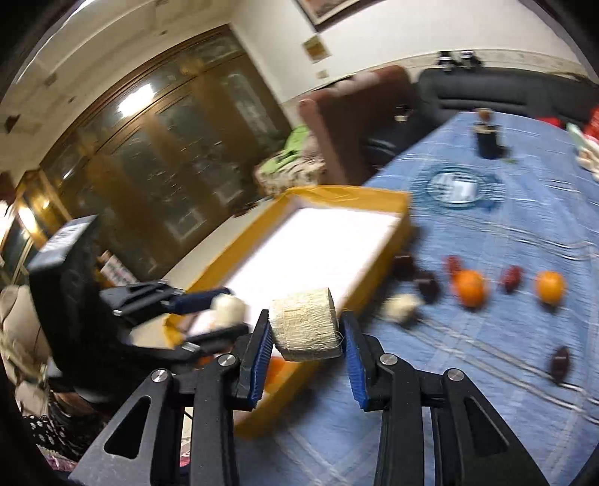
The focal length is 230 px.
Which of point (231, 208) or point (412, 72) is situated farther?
point (231, 208)

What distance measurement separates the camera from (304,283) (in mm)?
288

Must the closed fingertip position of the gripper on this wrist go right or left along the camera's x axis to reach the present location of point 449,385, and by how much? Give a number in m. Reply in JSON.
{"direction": "right", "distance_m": 0.048}

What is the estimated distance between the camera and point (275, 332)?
0.106 m

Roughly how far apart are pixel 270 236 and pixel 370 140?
1.156 meters

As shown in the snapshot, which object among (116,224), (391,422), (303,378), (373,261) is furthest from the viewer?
(116,224)

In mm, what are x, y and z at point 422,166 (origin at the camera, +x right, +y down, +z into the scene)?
(218, -170, 364)

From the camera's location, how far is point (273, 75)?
8.059 feet

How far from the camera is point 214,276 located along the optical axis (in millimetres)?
350

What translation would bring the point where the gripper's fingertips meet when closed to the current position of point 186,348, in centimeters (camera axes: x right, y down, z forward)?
(-7.9, 2.4, 0.0)

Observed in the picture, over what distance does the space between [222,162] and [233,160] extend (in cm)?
15.7

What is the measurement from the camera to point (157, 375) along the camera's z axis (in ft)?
0.204

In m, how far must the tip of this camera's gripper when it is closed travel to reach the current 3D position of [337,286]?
0.136

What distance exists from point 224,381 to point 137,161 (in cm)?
314.0

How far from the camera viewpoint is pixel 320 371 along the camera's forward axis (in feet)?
0.663

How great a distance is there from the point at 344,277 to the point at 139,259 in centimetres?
320.5

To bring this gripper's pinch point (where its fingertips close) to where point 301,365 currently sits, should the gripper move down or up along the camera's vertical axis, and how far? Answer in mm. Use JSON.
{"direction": "down", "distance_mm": 52}

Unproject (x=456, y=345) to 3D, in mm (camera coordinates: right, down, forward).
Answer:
(133, 77, 159)

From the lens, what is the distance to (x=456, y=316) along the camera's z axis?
178 mm

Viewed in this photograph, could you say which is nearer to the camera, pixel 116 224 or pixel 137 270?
pixel 116 224

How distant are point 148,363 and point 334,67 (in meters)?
2.605

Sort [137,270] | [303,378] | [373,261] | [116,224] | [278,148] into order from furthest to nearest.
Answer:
[278,148], [137,270], [116,224], [373,261], [303,378]

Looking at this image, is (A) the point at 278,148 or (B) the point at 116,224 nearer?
(B) the point at 116,224

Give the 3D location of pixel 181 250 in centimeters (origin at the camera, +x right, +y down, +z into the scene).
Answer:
(-168.6, -9.6, 282.6)

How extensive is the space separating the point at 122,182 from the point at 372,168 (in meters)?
2.817

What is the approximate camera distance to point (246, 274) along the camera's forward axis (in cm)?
35.8

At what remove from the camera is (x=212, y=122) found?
2444 millimetres
